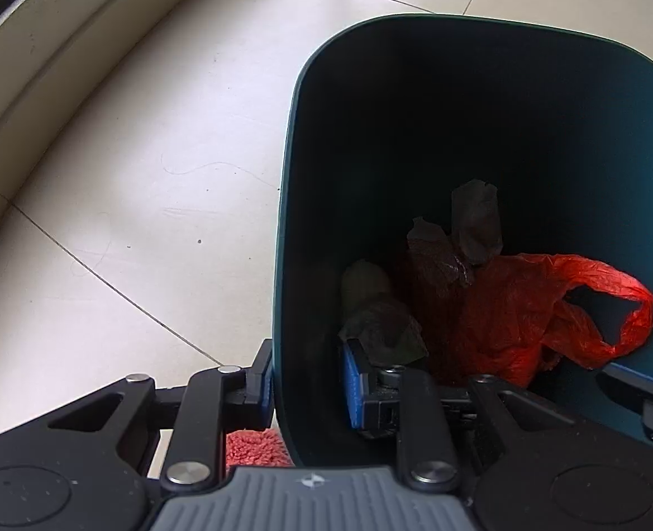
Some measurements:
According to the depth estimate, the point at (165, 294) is 46.7 centimetres from the camera.
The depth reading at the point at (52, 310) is 47.6 centimetres.
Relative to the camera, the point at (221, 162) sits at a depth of 52.3 centimetres.
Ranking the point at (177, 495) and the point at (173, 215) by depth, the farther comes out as the point at (173, 215).
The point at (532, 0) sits 56.9 centimetres from the camera.
